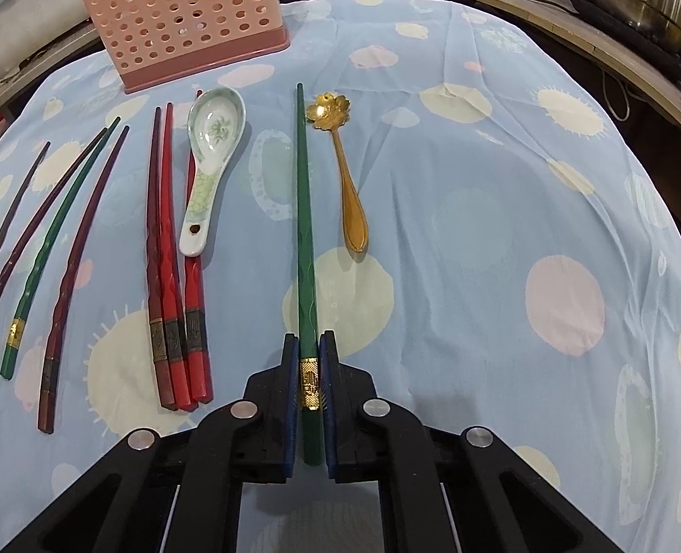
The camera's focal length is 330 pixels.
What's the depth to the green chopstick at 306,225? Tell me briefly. Maybe 15 cm.
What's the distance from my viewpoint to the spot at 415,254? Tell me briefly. Around 14 cm.
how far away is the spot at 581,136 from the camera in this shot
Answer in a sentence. It's roughly 18 cm from the lens.
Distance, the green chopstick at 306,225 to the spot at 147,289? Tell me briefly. Just about 8 cm.
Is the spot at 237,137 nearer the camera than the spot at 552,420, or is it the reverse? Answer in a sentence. That's the spot at 552,420.
